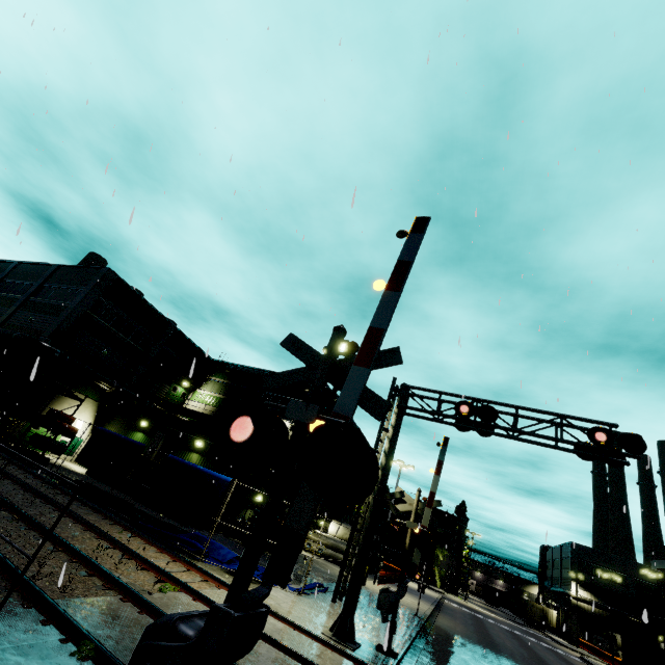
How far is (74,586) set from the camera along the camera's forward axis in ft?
23.2

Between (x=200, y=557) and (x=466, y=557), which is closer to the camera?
(x=200, y=557)

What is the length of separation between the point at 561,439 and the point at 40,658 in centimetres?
1366

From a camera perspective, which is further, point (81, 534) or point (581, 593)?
point (581, 593)

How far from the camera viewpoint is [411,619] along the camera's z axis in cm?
1862

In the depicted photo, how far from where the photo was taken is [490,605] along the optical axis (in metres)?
73.4

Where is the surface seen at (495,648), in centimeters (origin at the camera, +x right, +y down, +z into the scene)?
(1075, 2092, 2198)

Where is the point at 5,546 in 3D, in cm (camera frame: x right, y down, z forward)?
(-747, 488, 760)

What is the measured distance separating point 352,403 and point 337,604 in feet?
52.4

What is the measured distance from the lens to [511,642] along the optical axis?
93.0 ft

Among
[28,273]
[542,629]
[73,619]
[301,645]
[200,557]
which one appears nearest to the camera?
[73,619]

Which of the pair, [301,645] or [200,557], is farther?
[200,557]

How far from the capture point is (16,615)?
5312 millimetres

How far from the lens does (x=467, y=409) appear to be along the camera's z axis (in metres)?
12.4

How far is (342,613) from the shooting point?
10.6 m

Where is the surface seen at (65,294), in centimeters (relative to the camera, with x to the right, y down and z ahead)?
(-2377, -338, 2966)

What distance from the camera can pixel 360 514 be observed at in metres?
12.0

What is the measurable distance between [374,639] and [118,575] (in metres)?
9.05

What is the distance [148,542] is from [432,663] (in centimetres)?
1195

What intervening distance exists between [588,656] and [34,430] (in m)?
69.1

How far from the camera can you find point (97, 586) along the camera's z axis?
7438mm

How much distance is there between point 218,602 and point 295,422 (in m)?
8.79

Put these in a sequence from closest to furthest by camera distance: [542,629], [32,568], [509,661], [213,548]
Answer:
[32,568]
[213,548]
[509,661]
[542,629]
